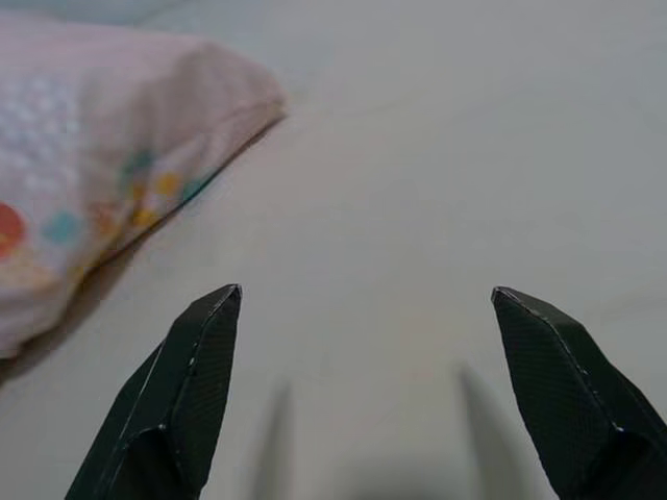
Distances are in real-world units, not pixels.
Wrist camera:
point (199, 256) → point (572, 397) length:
23cm
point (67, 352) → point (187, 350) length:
22cm
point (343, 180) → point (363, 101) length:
9cm
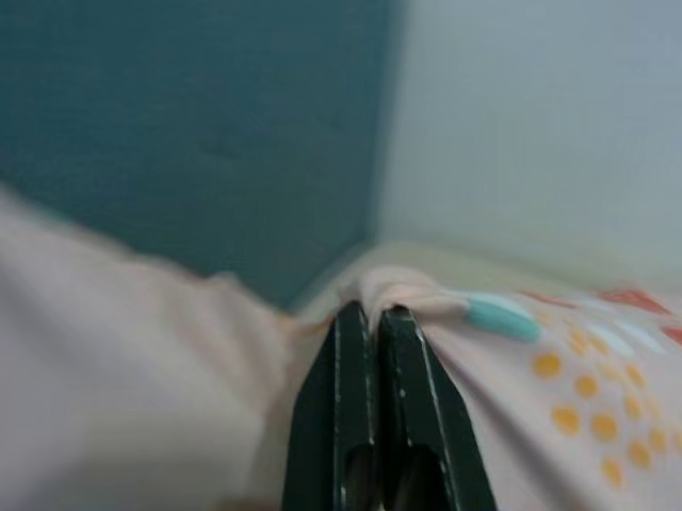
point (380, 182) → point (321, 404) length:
68cm
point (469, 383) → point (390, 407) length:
4cm
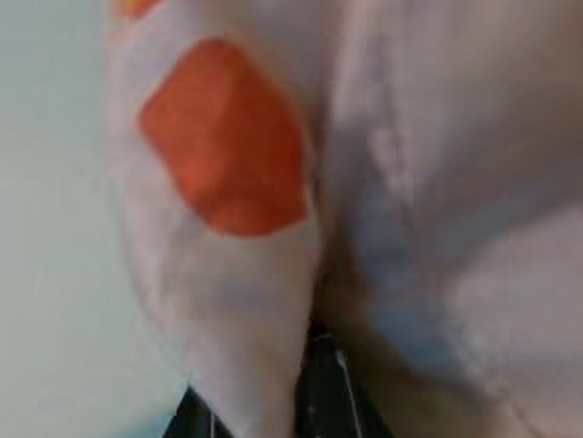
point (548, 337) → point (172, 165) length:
6cm
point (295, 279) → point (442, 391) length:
3cm
